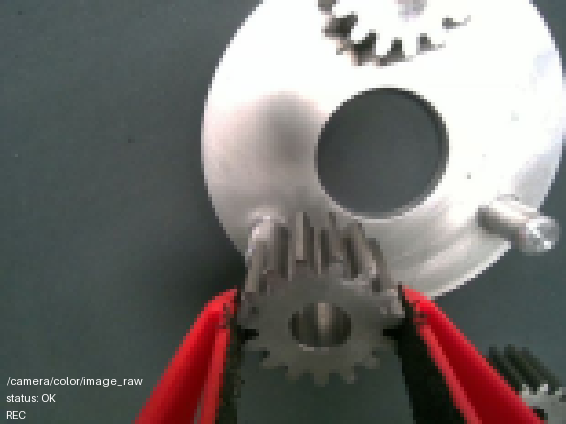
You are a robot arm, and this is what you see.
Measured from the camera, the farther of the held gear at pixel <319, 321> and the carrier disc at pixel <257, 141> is the carrier disc.
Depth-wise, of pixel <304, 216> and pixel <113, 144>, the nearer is pixel <304, 216>.
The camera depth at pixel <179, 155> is 0.137 meters.
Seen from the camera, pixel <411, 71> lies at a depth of 0.120 meters.
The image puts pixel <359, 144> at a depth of 0.135 meters.
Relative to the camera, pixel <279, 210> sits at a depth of 0.138 meters.
